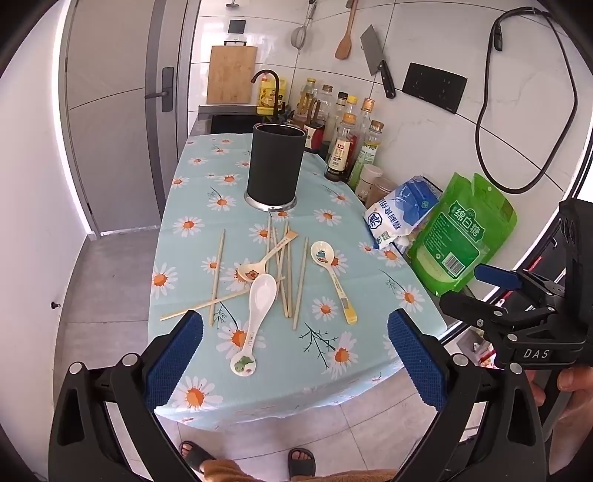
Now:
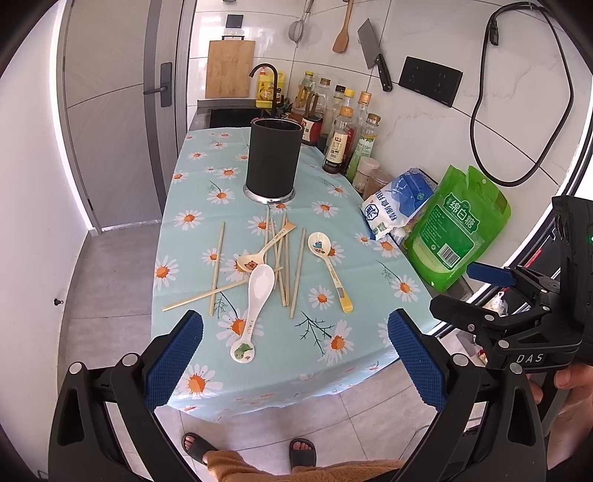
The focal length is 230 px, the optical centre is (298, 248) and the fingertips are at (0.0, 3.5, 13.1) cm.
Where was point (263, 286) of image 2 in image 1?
[265, 296]
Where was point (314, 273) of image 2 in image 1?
[317, 283]
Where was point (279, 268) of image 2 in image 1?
[281, 278]
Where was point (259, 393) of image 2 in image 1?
[260, 406]
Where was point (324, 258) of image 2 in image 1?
[327, 268]
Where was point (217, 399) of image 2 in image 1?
[216, 412]
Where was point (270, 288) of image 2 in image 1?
[272, 298]
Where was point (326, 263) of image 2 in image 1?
[330, 272]
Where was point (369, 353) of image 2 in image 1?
[373, 366]
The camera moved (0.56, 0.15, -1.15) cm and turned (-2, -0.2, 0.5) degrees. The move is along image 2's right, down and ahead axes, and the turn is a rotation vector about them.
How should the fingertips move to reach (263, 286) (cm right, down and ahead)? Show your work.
Match in image 1: (265, 296)
Lens distortion: small
Without the rotation = (265, 296) rotated by (2, 0.2, -0.5) degrees = (266, 288)
Shift in x = 266 - 263 = 3 px, too small to triangulate
Depth ≈ 32.3 cm
Right of the camera = (x - centre x) · depth / focal length = (263 - 298) · 32.3 / 230 = -4.9 cm
Down from the camera = (y - centre y) · depth / focal length = (286 - 248) · 32.3 / 230 = 5.3 cm
From the fingertips = (right, down, depth) - fingertips = (-4.9, 5.3, 32.3) - (0.0, 3.5, 13.1) = (-4.9, 1.8, 19.2) cm
If I closed now, would that point be between the fingertips? no
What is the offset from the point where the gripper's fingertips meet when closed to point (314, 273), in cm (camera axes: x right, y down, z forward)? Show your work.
Match in image 1: (317, 283)
Lens distortion: small
Without the rotation = (317, 283) rotated by (2, 0.2, -0.5) degrees = (318, 275)
Shift in x = 318 - 314 = 4 px, too small to triangulate
Depth ≈ 37.9 cm
Right of the camera = (x - centre x) · depth / focal length = (314 - 298) · 37.9 / 230 = 2.6 cm
Down from the camera = (y - centre y) · depth / focal length = (273 - 248) · 37.9 / 230 = 4.1 cm
From the fingertips = (right, down, depth) - fingertips = (2.6, 4.1, 37.9) - (0.0, 3.5, 13.1) = (2.6, 0.6, 24.8) cm
If I closed now, would that point be between the fingertips? no
